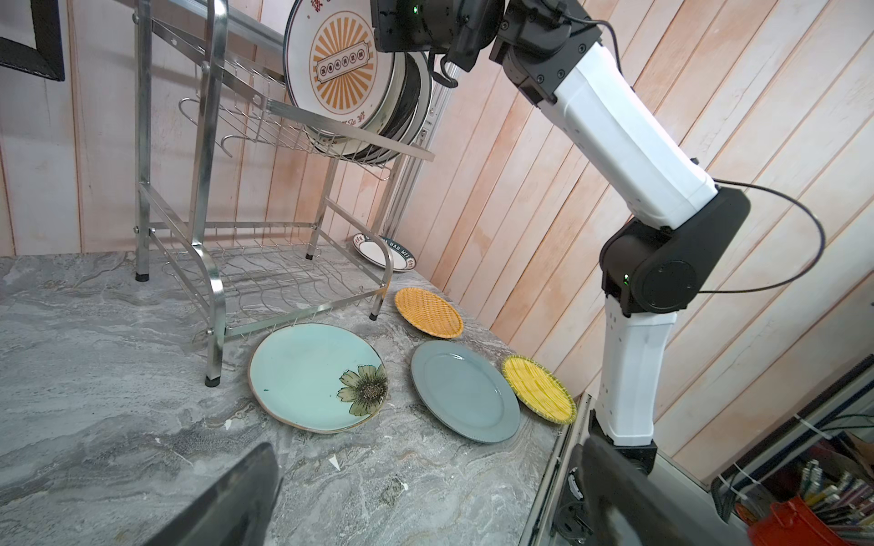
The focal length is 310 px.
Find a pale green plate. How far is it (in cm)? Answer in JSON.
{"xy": [302, 359], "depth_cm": 46.4}
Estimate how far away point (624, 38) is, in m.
0.663
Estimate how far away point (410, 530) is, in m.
0.347
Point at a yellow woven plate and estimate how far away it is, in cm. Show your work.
Location: (423, 308)
Endpoints: (397, 292), (460, 334)
Span in the image = √((460 - 397)² + (334 - 292)²) = 76 px
Physical span ≈ 17.5 cm
Depth = focal length × physical span / span in the image = 310 × 17.5 / 76 = 71.4 cm
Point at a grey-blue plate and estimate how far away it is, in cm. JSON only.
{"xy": [465, 391], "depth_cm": 57.9}
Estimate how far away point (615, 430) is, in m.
0.424
